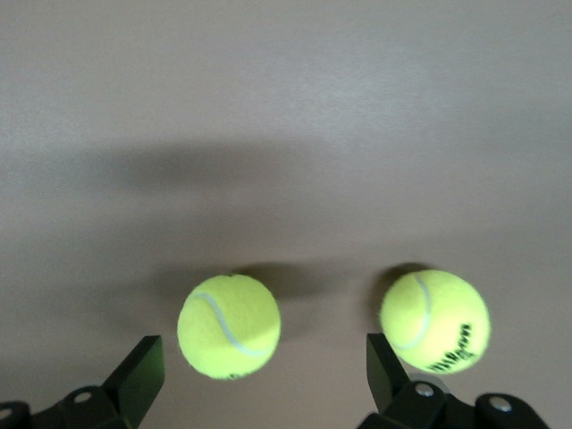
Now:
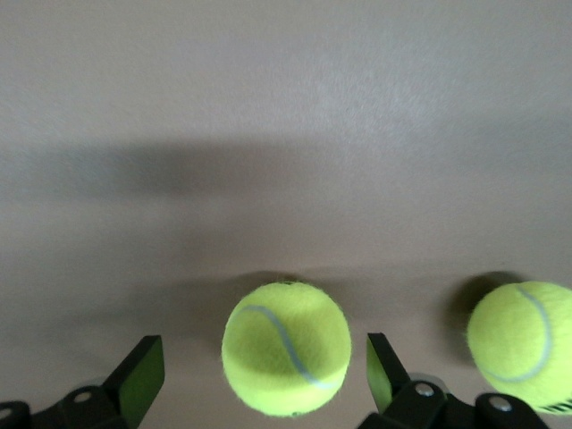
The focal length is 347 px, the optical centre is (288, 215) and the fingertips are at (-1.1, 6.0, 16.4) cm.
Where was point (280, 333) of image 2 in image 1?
[217, 315]
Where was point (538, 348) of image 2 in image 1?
[421, 321]
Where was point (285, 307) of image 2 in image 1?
[222, 294]
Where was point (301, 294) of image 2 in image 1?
[237, 283]
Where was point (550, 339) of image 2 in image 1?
[429, 314]
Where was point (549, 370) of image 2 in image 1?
[427, 338]
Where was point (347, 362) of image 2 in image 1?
[276, 337]
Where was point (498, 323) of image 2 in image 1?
[398, 304]
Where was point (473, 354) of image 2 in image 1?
[384, 329]
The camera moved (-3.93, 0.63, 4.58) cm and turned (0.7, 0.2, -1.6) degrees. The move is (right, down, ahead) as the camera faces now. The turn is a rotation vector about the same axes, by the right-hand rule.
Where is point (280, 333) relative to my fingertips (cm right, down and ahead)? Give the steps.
Match in image 1: (217, 315)
Lens distortion: small
Corrected for the turn = (217, 315) rotated by (-0.7, -0.2, 1.6) degrees = (213, 318)
Shift in x = 213 - 280 = -67 px
Pixels from centre = 213 - 288 = -75 px
Depth = (focal length * move right - pixels from centre * move ahead) / shift = (347 * (-3.93) - (-75) * 4.58) / (-67) = (-1363.71 - (-343.5)) / (-67) = -1020.21 / (-67) = 15.2 cm
Right of the camera = (x - centre x) * depth / focal length = (280 - 288) * 15.2 / 347 = -0.4 cm
Down from the camera = (y - centre y) * depth / focal length = (333 - 215) * 15.2 / 347 = 5.2 cm
From the fingertips = (right, down, depth) - fingertips = (-0.4, 5.2, 15.2) - (-1.1, 6.0, 16.4) = (0.7, -0.8, -1.2) cm
Would the fingertips close on that exact spot? yes
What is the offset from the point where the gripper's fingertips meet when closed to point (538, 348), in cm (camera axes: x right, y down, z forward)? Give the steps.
Match in image 1: (421, 321)
Lens distortion: small
Corrected for the turn = (421, 321) rotated by (-0.7, -0.2, 1.6) degrees = (417, 329)
Shift in x = 417 - 538 = -121 px
Pixels from centre = 417 - 288 = 129 px
Depth = (focal length * move right - pixels from centre * move ahead) / shift = (347 * (-3.93) - 129 * 4.58) / (-121) = (-1363.71 - 590.82) / (-121) = -1954.53 / (-121) = 16.2 cm
Right of the camera ≈ 11.9 cm
Down from the camera ≈ 6.2 cm
From the fingertips = (right, down, depth) - fingertips = (11.9, 6.2, 16.2) - (-1.1, 6.0, 16.4) = (13.0, 0.2, -0.2) cm
Would the fingertips close on that exact spot? no
